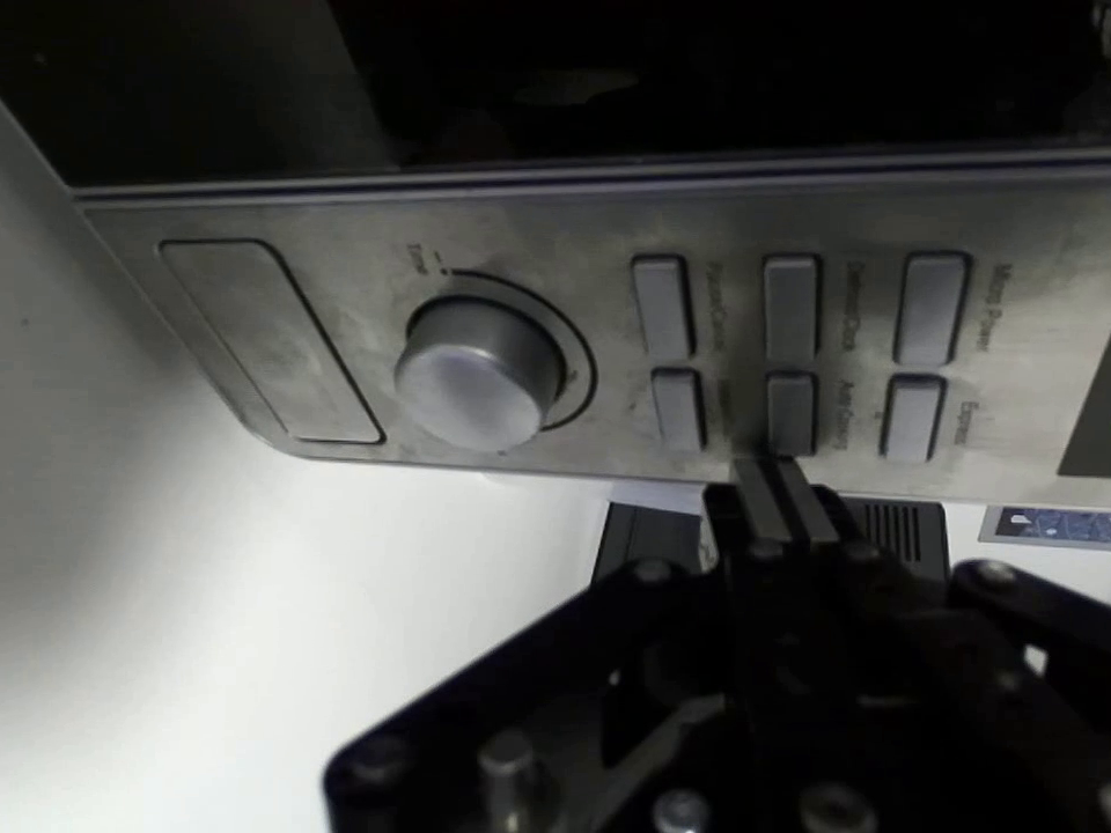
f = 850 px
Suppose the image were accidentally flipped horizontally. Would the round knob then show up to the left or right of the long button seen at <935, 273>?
Right.
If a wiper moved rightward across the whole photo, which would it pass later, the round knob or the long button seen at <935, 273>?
The long button.
